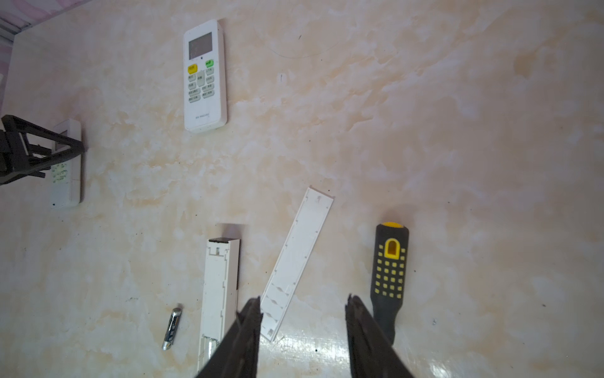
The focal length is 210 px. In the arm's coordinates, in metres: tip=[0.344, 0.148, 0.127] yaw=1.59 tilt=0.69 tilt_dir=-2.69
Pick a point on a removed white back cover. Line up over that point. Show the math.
Removed white back cover: at (313, 210)
Going straight down, the gripper lands at: (337, 263)
Offset right in the image ~ -0.022 m
Offset up in the image ~ 0.048 m
Image right, in the arm's axes = (cos(yaw), sin(yaw)) = (cos(1.59), sin(1.59)) = (-0.019, 1.000)
Image up, in the arm's axes = (-sin(yaw), cos(yaw)) = (-1.000, -0.019)
Move = offset right * image right + offset up * image up = -0.022 * (-0.019, 1.000) + 0.048 * (-1.000, -0.019) = (-0.048, -0.023) m
Target = tip + move = (0.344, 0.148) + (-0.048, -0.023) = (0.296, 0.125) m
Length of the move = sqrt((-0.048)**2 + (-0.023)**2) = 0.053 m
Lined up to begin with (within 0.02 m)? 0.053 >= 0.02, so no
